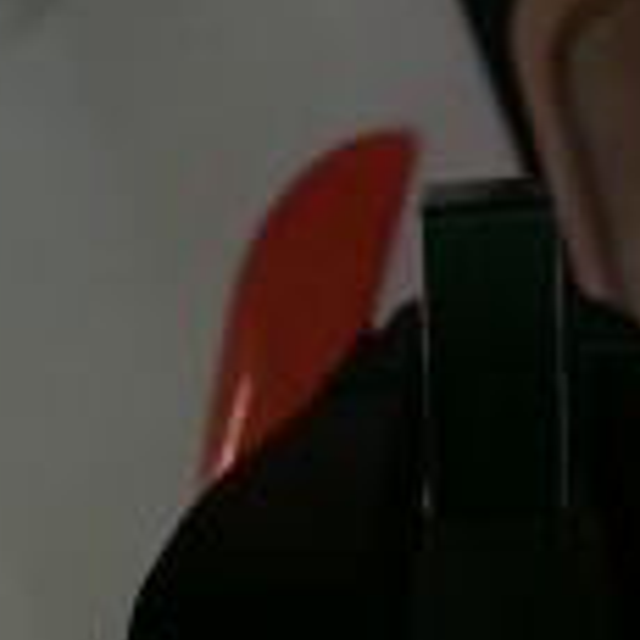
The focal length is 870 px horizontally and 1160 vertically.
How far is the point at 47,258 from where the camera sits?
262 millimetres

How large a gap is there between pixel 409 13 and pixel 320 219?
1.90 inches

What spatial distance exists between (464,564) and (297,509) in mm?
173

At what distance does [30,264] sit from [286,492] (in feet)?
0.624

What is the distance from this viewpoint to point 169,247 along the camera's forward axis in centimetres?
25.3

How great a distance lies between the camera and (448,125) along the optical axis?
23.1 cm

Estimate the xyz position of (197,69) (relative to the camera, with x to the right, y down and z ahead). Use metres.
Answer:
(-0.033, -0.052, 0.244)

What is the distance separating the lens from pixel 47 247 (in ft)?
0.856

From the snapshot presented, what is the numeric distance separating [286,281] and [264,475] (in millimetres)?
151

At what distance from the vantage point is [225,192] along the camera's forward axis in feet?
0.810

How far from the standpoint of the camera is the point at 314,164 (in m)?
0.239

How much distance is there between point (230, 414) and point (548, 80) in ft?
0.370

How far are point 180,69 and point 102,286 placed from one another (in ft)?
0.171

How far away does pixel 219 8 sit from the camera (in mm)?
240

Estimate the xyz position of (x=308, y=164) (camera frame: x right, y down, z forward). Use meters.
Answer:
(-0.003, -0.032, 0.240)

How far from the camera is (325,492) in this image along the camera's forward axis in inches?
3.58

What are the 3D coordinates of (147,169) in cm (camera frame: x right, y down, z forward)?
(-4.7, -3.2, 25.1)

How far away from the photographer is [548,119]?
0.217 m
